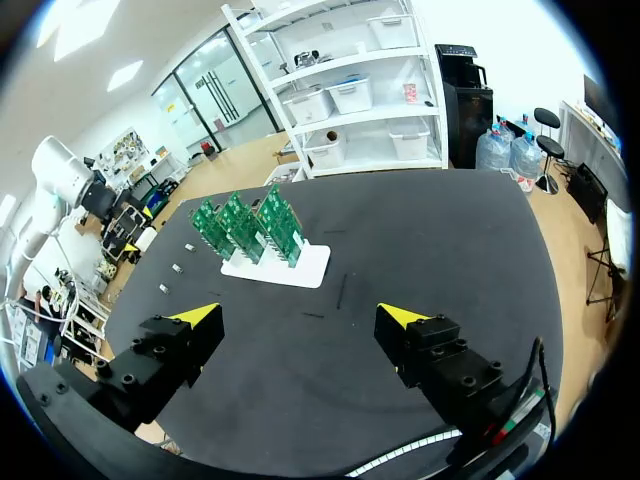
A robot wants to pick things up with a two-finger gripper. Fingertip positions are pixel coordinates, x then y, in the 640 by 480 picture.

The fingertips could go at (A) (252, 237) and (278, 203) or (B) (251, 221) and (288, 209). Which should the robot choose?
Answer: B

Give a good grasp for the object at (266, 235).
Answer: [[259, 232], [283, 194]]

